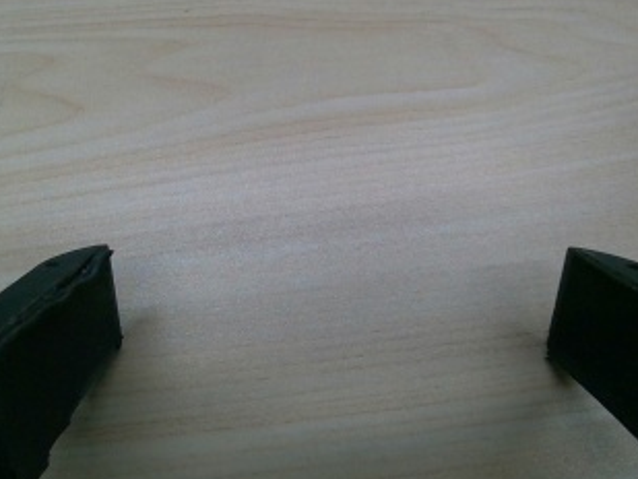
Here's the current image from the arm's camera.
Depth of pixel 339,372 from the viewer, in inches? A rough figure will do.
roughly 4 inches
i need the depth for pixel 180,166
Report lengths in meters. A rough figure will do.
roughly 0.12 meters
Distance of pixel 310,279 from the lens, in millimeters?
roughly 106 millimeters
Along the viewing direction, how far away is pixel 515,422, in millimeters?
roughly 94 millimeters
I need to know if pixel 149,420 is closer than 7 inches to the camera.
yes
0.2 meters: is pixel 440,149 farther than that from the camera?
no
